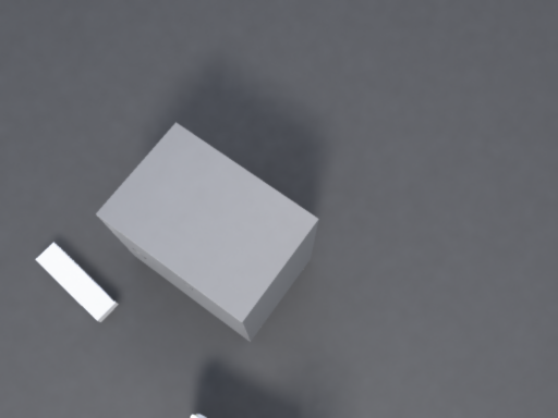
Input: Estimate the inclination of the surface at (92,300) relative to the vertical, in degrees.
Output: 90 deg
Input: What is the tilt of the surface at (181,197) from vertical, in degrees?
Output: 90 deg
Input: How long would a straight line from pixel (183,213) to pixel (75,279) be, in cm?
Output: 13 cm
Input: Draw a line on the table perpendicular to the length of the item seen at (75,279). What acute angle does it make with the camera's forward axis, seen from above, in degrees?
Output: 42 deg
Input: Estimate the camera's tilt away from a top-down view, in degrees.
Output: 19 deg
